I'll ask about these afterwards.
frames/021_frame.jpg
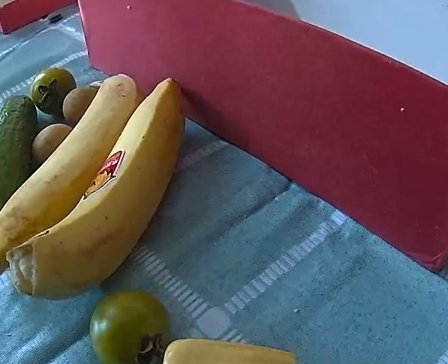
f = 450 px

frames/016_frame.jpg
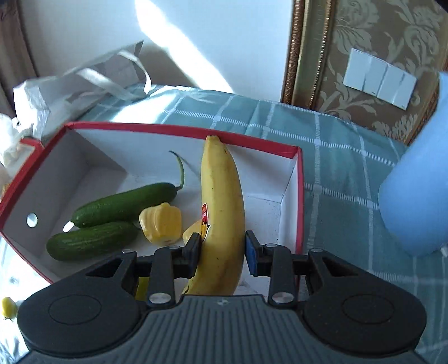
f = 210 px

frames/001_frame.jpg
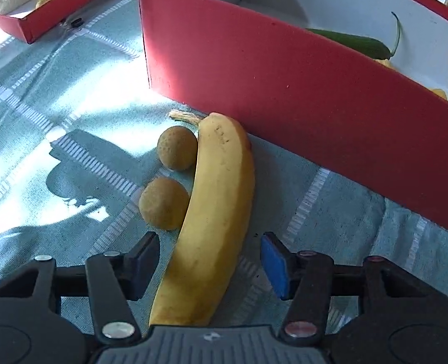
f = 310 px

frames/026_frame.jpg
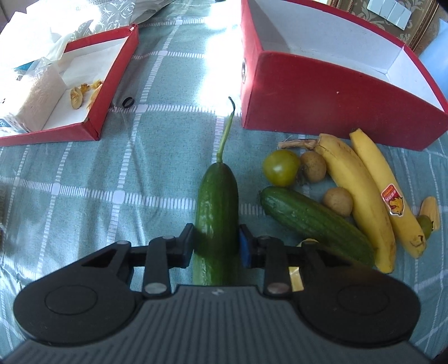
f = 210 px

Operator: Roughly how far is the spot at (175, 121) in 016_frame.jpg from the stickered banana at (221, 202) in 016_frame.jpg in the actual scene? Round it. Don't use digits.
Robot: Twenty-seven centimetres.
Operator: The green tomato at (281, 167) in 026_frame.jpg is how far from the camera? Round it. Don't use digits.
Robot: Sixteen centimetres.
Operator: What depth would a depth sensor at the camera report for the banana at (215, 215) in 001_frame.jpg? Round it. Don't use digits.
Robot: Sixteen centimetres.
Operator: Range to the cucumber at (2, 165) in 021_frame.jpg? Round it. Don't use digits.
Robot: Twenty-three centimetres.
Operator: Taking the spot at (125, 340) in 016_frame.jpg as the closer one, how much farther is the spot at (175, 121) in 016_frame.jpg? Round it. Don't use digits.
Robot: Thirty-two centimetres.
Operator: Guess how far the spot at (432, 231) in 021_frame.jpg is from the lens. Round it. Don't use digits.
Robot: Twenty centimetres.
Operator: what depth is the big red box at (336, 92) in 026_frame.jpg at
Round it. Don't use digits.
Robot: Fourteen centimetres.
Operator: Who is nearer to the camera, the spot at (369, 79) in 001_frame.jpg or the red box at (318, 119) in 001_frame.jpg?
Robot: The spot at (369, 79) in 001_frame.jpg.
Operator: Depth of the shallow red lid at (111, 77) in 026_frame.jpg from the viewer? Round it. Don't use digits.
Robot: Twenty centimetres.
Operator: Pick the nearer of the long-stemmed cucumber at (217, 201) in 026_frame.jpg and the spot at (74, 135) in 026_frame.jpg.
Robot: The long-stemmed cucumber at (217, 201) in 026_frame.jpg.
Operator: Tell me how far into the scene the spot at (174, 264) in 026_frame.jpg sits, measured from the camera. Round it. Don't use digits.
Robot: Ten centimetres.
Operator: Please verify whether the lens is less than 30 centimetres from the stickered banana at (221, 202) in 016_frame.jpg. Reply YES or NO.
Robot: YES.
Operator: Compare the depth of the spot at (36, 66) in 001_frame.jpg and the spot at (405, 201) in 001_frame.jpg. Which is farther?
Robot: The spot at (36, 66) in 001_frame.jpg.
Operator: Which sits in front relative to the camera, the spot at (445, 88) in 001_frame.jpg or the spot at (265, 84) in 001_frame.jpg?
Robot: The spot at (265, 84) in 001_frame.jpg.
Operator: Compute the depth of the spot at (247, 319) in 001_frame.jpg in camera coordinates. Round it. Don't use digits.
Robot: Sixteen centimetres.
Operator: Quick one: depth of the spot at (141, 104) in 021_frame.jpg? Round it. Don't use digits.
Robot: Twenty-seven centimetres.
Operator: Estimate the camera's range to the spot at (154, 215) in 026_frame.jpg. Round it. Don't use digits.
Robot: Eighteen centimetres.
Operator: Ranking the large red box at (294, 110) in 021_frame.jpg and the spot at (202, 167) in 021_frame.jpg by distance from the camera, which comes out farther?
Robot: The spot at (202, 167) in 021_frame.jpg.
